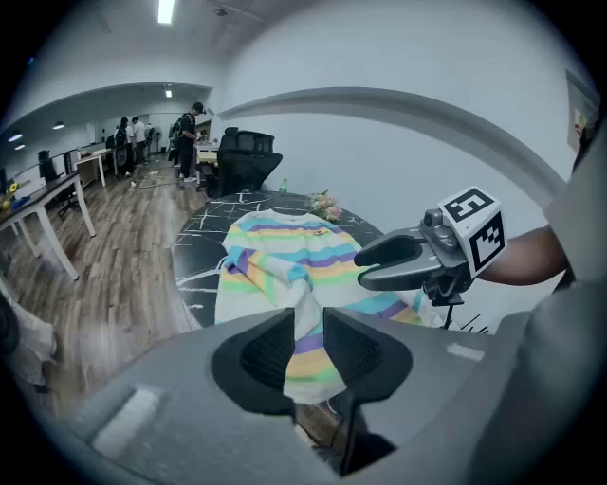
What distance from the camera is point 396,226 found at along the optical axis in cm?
85.2

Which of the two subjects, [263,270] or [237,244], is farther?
[237,244]

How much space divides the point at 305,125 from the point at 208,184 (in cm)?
110.5

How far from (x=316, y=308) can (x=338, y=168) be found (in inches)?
42.43

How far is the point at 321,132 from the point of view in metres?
1.06

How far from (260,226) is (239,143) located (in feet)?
2.71

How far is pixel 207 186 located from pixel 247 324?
1611 millimetres

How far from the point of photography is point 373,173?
878mm

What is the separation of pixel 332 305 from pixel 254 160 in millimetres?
1097

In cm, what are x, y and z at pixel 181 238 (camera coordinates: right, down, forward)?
(-31.8, 0.0, 30.1)

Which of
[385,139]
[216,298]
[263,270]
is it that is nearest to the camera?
[216,298]

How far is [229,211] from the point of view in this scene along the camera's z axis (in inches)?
18.30

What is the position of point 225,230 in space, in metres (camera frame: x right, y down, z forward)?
(-0.228, -0.022, 0.375)

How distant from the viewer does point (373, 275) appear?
164 mm

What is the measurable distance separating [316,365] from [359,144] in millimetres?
1171

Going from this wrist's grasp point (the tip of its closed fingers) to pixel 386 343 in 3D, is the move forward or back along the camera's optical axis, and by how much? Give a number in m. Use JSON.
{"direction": "back", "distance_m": 0.056}

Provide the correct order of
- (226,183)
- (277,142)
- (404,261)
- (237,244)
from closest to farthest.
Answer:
(404,261) → (237,244) → (226,183) → (277,142)

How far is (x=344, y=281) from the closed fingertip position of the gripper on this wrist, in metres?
0.23

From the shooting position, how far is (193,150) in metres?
2.22

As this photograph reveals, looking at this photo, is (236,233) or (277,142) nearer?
(236,233)

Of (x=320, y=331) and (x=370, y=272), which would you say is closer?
(x=370, y=272)

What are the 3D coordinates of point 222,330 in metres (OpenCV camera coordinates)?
(-0.048, 0.053, 0.067)

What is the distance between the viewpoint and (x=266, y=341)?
0.241 feet

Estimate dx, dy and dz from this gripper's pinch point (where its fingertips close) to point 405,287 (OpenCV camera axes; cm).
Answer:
(11.4, 0.7, 4.1)

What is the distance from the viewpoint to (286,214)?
1.818 feet

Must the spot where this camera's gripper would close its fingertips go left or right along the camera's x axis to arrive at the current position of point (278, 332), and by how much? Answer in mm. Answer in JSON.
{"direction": "left", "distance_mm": 26}

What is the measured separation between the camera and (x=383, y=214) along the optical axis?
897 millimetres
